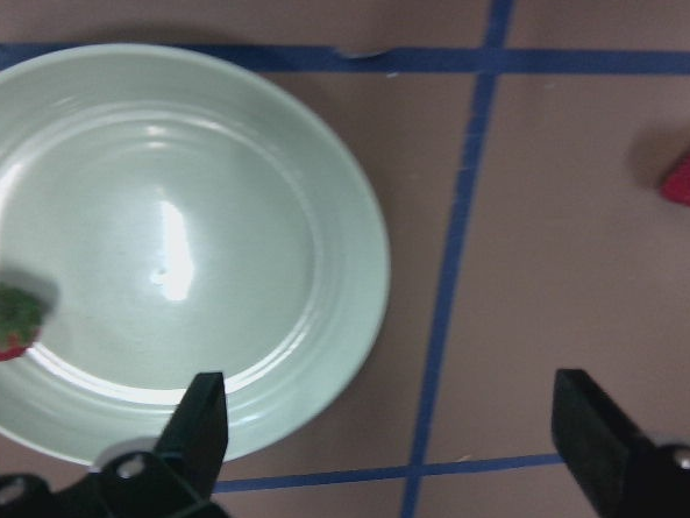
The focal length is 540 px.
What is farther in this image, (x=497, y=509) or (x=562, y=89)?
(x=497, y=509)

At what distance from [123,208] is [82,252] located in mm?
26

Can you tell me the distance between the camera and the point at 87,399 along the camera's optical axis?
0.242 metres

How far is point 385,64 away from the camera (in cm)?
19.9

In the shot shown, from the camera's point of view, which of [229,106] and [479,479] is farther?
[479,479]

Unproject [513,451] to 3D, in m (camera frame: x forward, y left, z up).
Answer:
(0.320, -0.099, -0.113)

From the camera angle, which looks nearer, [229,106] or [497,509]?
[229,106]

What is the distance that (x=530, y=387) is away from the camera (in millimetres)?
295

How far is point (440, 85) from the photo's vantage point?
0.206 metres

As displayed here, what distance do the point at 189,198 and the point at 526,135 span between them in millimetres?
138

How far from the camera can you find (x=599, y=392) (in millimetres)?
127

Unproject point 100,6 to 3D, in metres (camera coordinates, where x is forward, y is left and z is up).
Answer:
(0.182, 0.082, 0.085)

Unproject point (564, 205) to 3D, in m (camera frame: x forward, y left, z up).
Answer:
(0.239, -0.097, 0.024)

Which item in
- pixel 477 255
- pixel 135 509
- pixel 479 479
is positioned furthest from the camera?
pixel 479 479

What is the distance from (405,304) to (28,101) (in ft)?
0.557

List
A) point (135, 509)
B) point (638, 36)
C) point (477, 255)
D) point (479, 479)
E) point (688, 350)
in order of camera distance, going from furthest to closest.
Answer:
point (479, 479) > point (688, 350) > point (477, 255) > point (638, 36) > point (135, 509)

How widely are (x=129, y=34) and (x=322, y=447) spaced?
22.4cm

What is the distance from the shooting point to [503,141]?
0.724 feet

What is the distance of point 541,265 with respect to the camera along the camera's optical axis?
0.254 meters

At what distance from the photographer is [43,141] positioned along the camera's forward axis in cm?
18.8

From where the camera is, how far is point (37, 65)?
6.76 inches

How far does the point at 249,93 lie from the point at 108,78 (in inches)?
1.81
